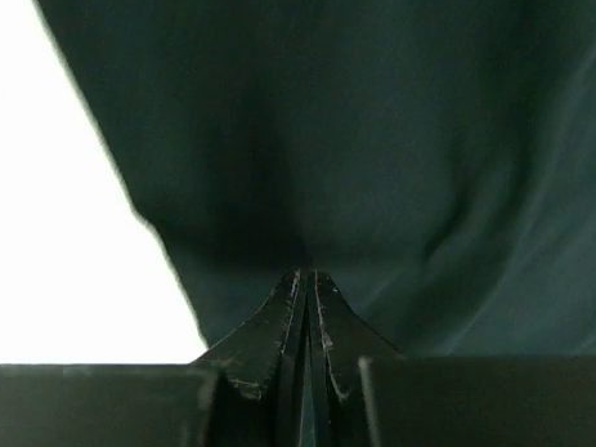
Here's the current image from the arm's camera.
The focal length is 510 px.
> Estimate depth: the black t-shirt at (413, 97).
14.7 cm
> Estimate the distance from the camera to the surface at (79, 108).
12.7 cm
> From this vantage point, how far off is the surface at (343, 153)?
15.2 cm
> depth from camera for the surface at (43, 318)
16.4 cm
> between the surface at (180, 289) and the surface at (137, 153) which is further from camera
the surface at (180, 289)
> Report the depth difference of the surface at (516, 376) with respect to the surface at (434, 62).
-10.9 cm
